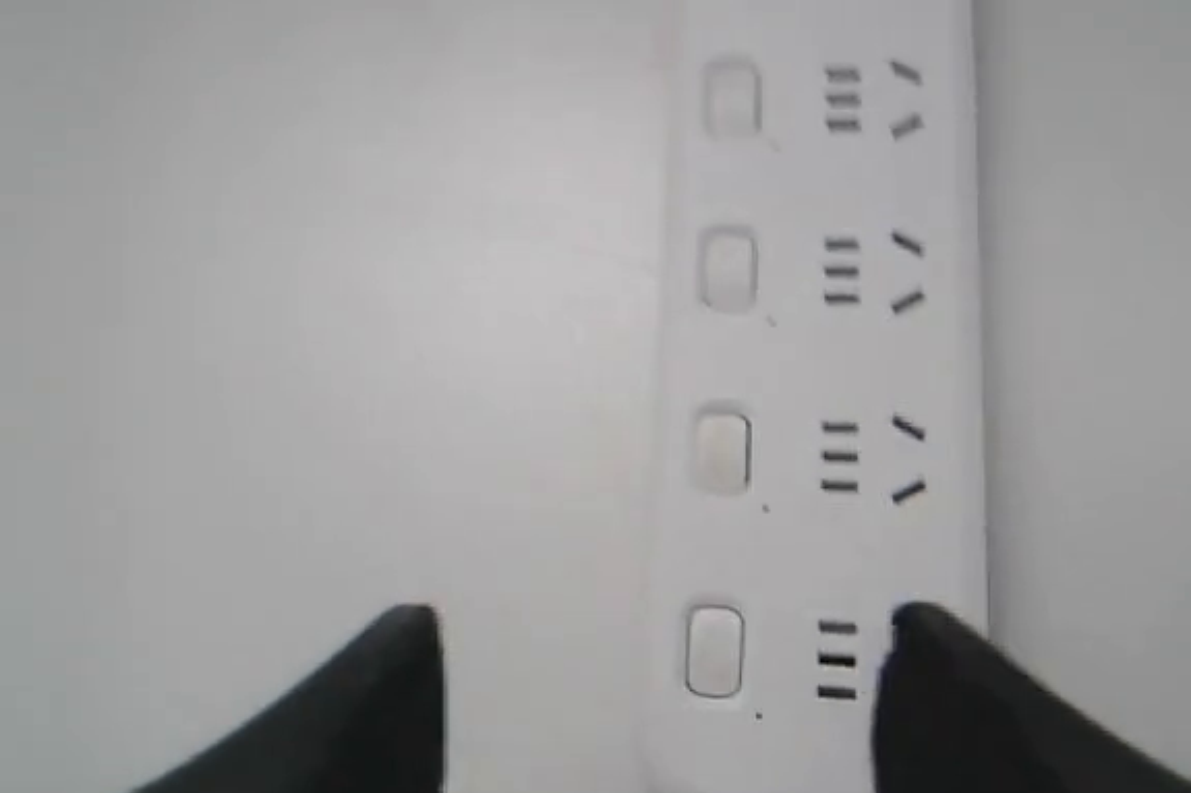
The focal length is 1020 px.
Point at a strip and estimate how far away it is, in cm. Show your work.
Pixel: (829, 410)
Edge pixels: (659, 419), (982, 419)
Apparent size = 982 - 659 = 323 px
Actual size ~ 7.3 cm
Distance from the camera = focal length * actual size / apparent size = 1020 * 7.3 / 323 = 23.1 cm
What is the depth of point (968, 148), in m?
0.250
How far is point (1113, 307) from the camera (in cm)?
26.0
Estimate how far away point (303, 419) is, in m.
0.274
